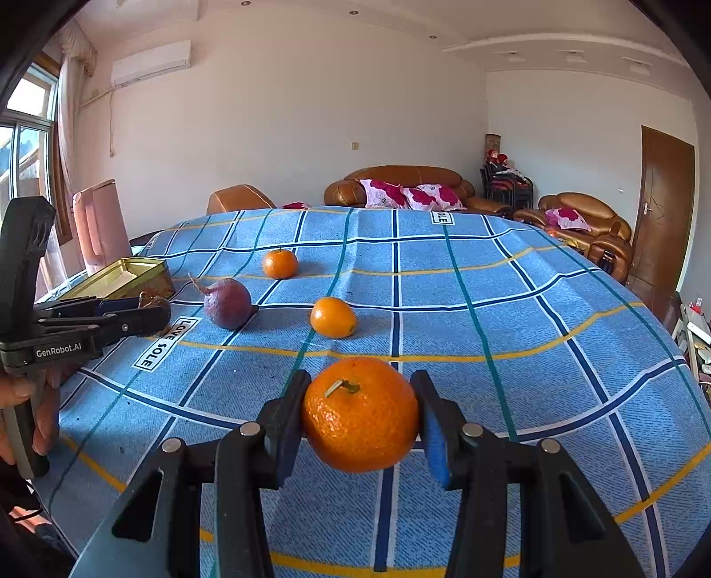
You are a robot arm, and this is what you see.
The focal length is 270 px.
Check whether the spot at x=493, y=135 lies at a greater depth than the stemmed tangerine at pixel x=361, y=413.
Yes.
